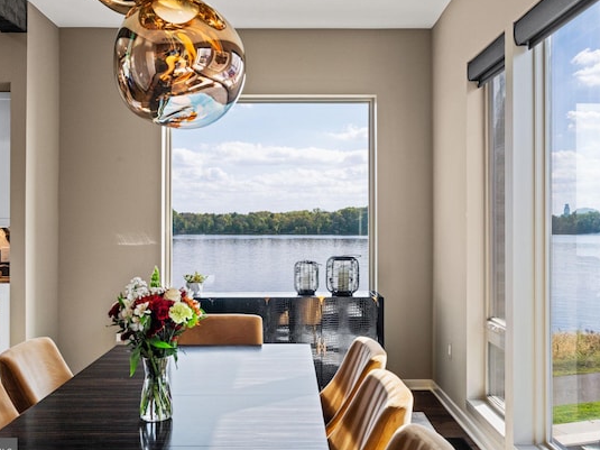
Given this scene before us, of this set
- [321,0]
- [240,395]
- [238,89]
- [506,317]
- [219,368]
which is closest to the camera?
[238,89]

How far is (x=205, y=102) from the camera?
6.32 feet

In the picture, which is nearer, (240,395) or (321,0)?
(240,395)

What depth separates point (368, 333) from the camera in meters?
4.71

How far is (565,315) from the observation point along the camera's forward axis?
2.95 m

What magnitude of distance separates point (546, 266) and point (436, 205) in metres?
1.77

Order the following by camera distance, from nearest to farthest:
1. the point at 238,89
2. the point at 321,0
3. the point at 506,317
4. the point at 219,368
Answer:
1. the point at 238,89
2. the point at 219,368
3. the point at 506,317
4. the point at 321,0

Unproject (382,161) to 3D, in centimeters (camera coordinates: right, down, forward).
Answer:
(65, -50, 506)

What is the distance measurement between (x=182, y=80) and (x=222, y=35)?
0.18m

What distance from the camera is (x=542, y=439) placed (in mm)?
3194

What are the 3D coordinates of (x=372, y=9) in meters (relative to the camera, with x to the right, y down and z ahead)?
(0.52, -1.53, 4.60)

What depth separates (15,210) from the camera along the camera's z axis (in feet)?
14.5

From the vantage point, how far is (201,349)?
10.7ft

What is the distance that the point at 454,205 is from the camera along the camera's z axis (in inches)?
173

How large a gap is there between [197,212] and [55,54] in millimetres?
1619

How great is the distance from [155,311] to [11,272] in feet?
9.19

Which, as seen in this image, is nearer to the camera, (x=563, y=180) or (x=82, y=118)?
(x=563, y=180)

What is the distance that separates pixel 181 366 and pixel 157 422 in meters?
0.83

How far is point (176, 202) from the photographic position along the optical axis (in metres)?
5.24

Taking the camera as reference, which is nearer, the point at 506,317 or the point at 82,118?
the point at 506,317

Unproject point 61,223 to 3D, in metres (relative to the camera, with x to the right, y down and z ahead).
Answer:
(-1.85, -0.01, 5.03)

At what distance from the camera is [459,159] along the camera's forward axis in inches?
168

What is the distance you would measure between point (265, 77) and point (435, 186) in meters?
1.56
